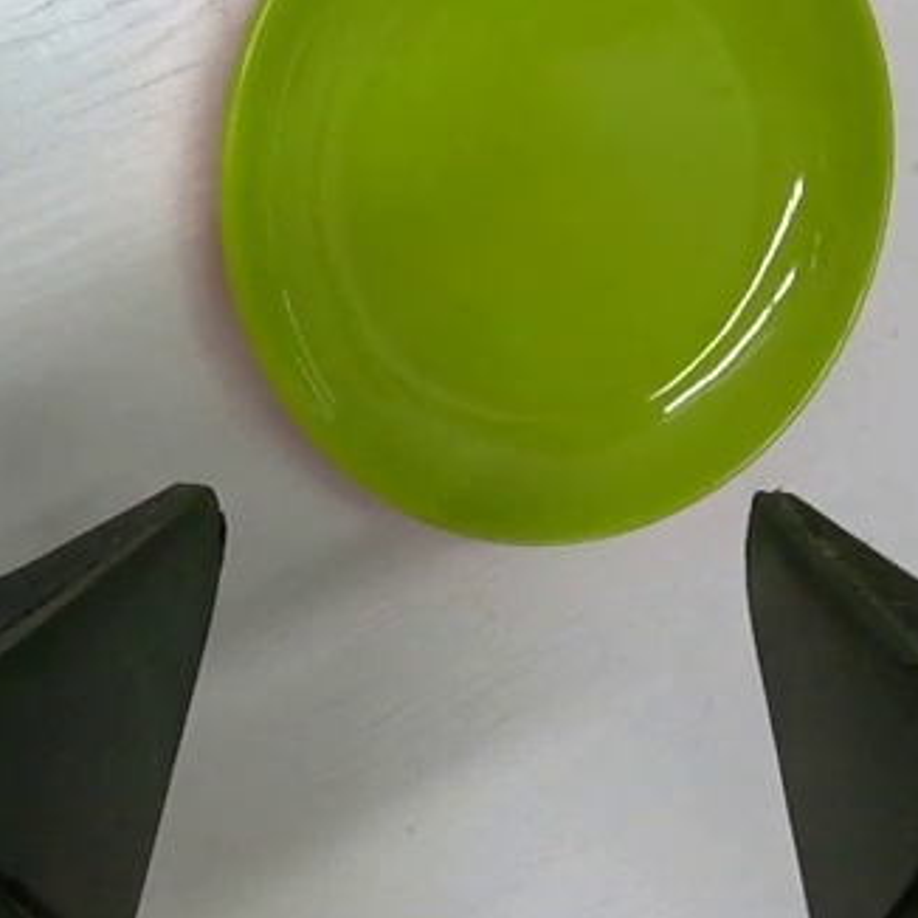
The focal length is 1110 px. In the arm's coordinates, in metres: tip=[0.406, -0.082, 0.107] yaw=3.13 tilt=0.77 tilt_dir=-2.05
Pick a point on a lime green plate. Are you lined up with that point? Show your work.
Lime green plate: at (558, 133)
Where the gripper would land, going straight down: (333, 396)
Gap right in the picture ≈ 0.052 m
Gap up in the picture ≈ 0.052 m
Picture right, in the arm's axes = (cos(yaw), sin(yaw)) = (cos(3.13), sin(3.13)) = (-1.000, 0.012)
Picture up, in the arm's axes = (-sin(yaw), cos(yaw)) = (-0.012, -1.000)
Move = gap right × picture right + gap up × picture up = 0.052 × (-1.000, 0.012) + 0.052 × (-0.012, -1.000) = (-0.053, -0.051) m
Goal = tip + move = (0.406, -0.082) + (-0.053, -0.051) = (0.353, -0.133) m
Distance to move = √((-0.053)² + (-0.051)²) = 0.074 m
Lined up (within 0.02 m)? 0.074 ≥ 0.02, so no
